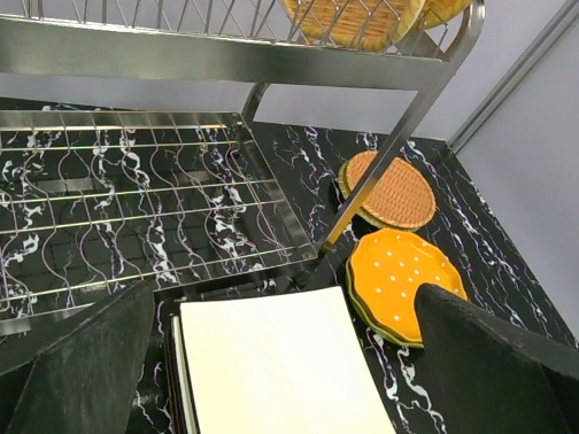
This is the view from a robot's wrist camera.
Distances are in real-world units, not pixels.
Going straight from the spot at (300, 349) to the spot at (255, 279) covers 4.9 inches.
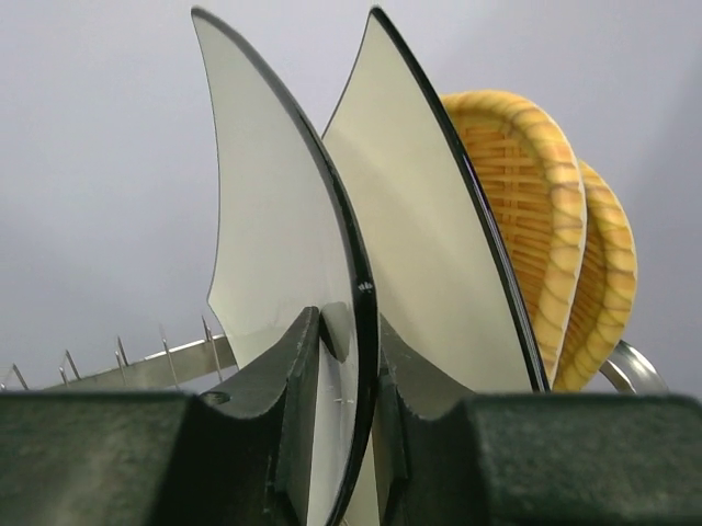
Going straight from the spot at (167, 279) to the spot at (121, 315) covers 2.4 inches.
